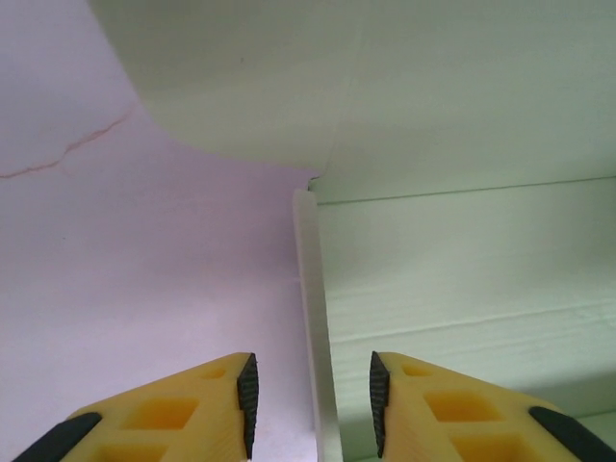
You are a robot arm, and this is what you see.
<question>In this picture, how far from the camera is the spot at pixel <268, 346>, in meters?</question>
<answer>About 0.151 m.</answer>
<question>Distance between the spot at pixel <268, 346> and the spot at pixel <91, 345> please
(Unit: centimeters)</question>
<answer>About 6.9 cm.</answer>
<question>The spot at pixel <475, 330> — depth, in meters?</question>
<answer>About 0.157 m.</answer>
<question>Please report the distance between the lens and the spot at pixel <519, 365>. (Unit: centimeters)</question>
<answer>About 15.8 cm.</answer>
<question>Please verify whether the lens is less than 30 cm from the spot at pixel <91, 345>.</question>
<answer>Yes.</answer>
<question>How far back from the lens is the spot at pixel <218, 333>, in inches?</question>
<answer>About 5.9 in.</answer>
